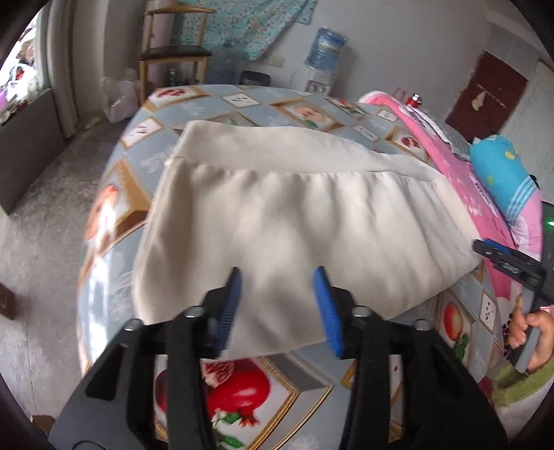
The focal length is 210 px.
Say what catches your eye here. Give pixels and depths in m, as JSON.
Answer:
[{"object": "fruit-print bedsheet", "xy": [145, 163], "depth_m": 0.232}, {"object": "cream gathered garment", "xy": [298, 222], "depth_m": 0.198}]

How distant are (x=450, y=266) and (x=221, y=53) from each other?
6.570 feet

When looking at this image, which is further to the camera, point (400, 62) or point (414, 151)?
point (400, 62)

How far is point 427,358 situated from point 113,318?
0.214 meters

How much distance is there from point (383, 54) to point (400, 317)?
2.446m

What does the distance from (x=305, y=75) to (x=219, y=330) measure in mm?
2126

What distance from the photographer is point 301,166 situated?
27.2cm

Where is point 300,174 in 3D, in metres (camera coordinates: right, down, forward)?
(0.026, -0.056, 0.247)

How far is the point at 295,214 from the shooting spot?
201 mm

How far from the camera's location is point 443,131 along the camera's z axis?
0.698m

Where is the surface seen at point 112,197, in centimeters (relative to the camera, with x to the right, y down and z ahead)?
(-19.9, -3.0, 20.0)

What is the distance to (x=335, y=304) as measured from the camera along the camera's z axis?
0.282ft

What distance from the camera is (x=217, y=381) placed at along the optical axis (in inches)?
4.74

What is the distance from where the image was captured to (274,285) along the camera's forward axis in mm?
158

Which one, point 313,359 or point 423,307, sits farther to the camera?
point 423,307

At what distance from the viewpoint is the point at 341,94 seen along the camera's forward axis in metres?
1.886

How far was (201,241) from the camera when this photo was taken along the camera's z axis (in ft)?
0.547

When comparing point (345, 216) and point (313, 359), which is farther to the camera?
point (345, 216)
